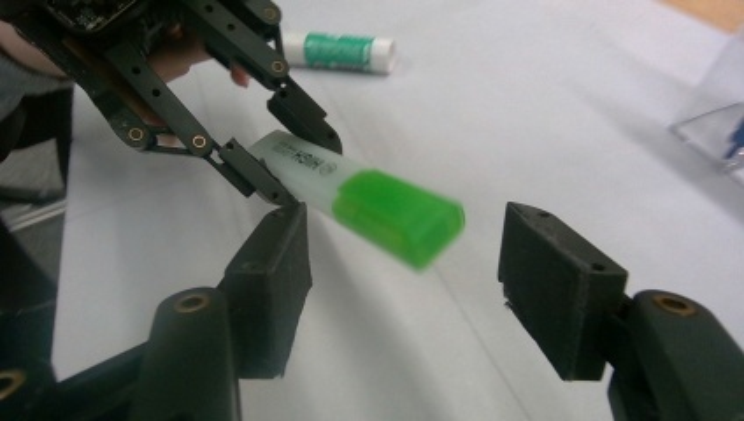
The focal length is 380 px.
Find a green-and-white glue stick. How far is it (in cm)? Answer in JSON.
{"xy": [409, 220], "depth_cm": 11.7}
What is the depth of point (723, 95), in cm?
20.6
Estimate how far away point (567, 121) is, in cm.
25.6
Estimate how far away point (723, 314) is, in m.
0.175
